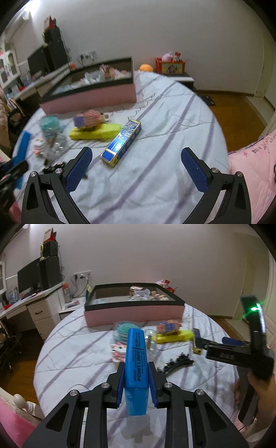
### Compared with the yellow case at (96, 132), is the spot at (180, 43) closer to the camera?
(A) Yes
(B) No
B

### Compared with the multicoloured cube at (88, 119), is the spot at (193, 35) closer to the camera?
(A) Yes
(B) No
B

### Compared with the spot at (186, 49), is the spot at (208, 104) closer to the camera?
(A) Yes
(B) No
B

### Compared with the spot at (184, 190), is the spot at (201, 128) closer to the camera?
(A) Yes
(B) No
B

